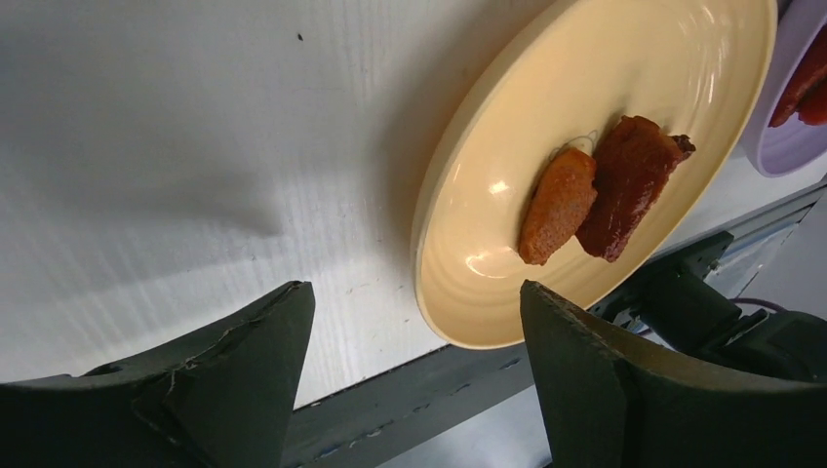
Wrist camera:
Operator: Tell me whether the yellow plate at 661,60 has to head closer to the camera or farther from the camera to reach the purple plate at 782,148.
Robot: Farther.
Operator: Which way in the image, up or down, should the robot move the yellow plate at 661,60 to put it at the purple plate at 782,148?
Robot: Down.
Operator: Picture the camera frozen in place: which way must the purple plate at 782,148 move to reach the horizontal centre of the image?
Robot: Left.
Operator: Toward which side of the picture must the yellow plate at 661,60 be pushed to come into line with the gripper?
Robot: Left.
